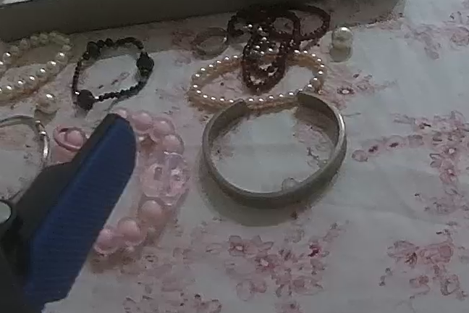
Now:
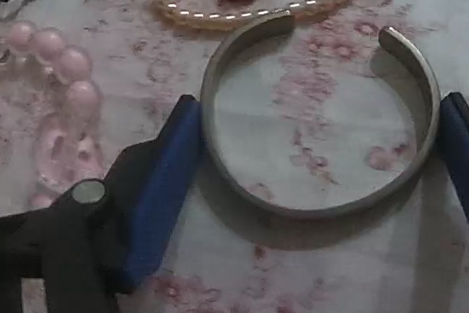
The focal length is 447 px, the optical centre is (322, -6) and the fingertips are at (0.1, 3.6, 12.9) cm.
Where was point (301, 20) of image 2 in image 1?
[304, 94]
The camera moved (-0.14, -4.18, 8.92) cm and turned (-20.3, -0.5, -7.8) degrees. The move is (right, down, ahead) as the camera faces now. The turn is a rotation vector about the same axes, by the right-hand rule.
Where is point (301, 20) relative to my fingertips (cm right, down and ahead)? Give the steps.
Same point in image 1: (304, 94)
Lens distortion: small
With the camera's turn undone = (304, 94) rotated by (20.3, 0.5, 7.8) degrees = (306, -69)
Parallax in y = -69 - 20 = -89 px
Pixels from centre = -69 - (-6) = -63 px
Depth = (focal length × move down - pixels from centre × move ahead) / parallax = (447 × (-4.18) - (-63) × 8.92) / (-89) = (-1868.46 - (-561.96)) / (-89) = -1306.5 / (-89) = 14.7 cm
Right of the camera = (x - centre x) × depth / focal length = (301 - 322) × 14.7 / 447 = -0.7 cm
Down from the camera = (y - centre y) × depth / focal length = (20 - (-6)) × 14.7 / 447 = 0.9 cm
From the fingertips = (right, down, depth) - fingertips = (-0.7, 0.9, 14.7) - (0.1, 3.6, 12.9) = (-0.8, -2.7, 1.8) cm
Would closing now pinch that exact spot? no
